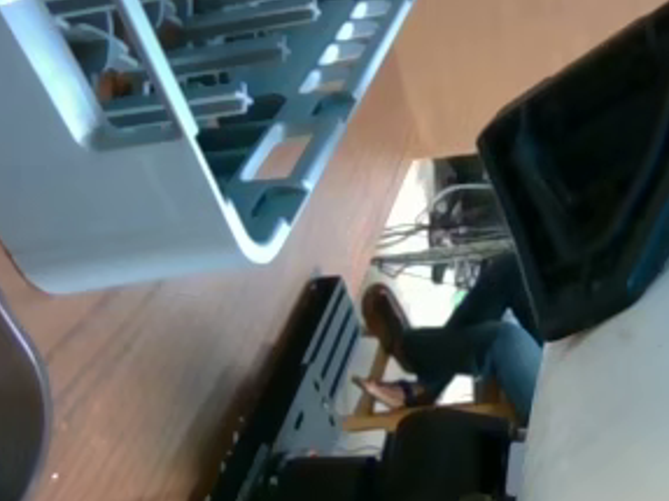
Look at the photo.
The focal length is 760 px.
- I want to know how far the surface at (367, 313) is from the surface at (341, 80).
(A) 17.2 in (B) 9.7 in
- B
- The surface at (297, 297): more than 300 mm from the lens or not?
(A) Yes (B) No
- A
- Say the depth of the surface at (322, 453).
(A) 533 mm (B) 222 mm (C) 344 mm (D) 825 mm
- A
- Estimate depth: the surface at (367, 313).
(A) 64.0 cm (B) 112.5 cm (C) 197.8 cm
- A
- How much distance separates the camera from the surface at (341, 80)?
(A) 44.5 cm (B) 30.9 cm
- A
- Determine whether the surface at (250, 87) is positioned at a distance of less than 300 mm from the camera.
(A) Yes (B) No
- B
